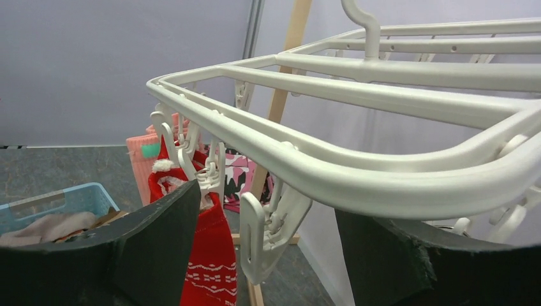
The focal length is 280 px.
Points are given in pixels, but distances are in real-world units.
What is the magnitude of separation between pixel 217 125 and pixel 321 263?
552 millimetres

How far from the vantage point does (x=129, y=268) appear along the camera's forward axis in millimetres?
74

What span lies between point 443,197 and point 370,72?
0.20 meters

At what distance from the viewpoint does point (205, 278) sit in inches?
8.59

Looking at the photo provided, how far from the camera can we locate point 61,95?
0.79 meters

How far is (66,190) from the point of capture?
21.38 inches

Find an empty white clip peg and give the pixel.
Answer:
(265,236)

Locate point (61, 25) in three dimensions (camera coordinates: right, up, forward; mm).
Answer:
(-540, 334, 711)

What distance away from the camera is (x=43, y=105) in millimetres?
786

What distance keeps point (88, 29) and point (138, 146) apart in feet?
2.11

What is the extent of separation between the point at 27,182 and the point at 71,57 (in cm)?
35.3

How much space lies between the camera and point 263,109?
2.915 feet

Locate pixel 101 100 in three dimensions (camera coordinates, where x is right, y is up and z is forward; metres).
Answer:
(-0.516, 0.164, 0.841)

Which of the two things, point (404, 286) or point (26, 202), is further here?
point (26, 202)

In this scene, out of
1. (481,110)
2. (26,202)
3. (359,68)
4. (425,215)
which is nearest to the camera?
(425,215)

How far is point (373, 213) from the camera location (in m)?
0.09

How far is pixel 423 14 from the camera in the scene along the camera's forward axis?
16.52 inches

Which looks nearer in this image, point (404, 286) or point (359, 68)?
point (404, 286)
